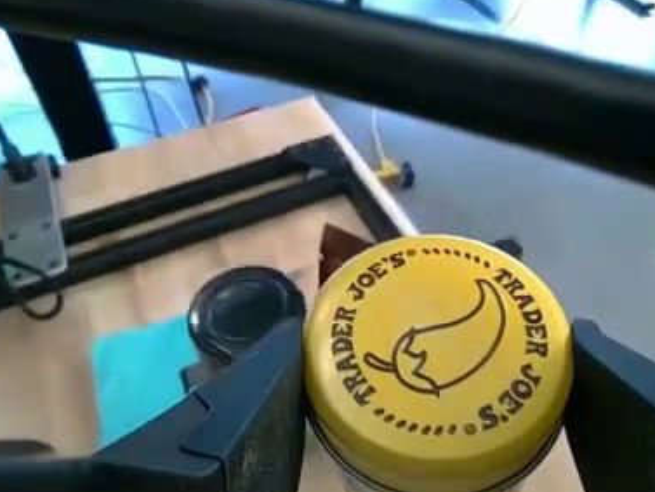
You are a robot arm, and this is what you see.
How far is the surface at (598,298) to the yellow lid at (438,352)?
A) 158 centimetres
B) 242 centimetres
Answer: A
How far does the surface at (327,192) sit from the surface at (0,258)?
A) 31 centimetres
B) 19 centimetres
C) 53 centimetres
Answer: A
Looking at this photo, is the yellow lid at (438,352) farther from the camera than the surface at (598,298)?
A) Yes
B) No
Answer: B
Let me know whether the surface at (327,192) is farther from the camera than 140 centimetres.
A) No
B) Yes
Answer: A
